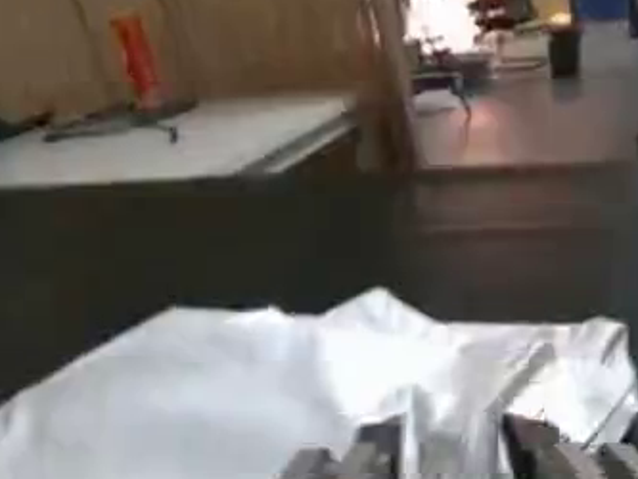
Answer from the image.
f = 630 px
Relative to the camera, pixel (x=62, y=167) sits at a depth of 1.18 m.
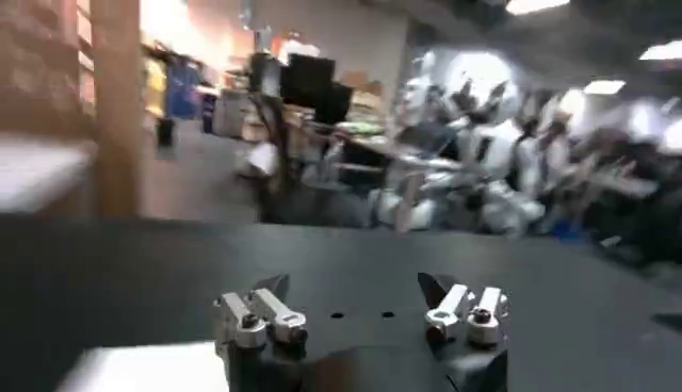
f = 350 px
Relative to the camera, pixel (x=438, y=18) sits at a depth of 6.14 m.
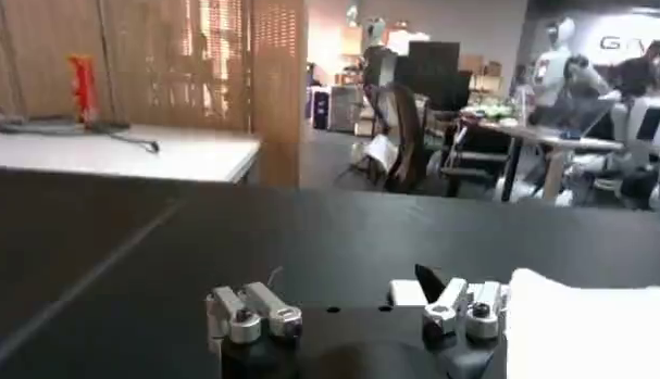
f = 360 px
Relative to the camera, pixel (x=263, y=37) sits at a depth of 1.21 m.
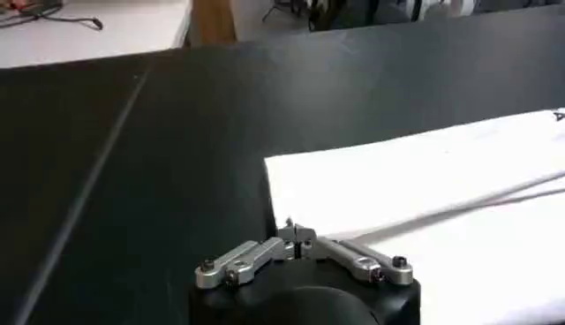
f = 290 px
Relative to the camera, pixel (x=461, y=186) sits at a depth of 0.26 m.
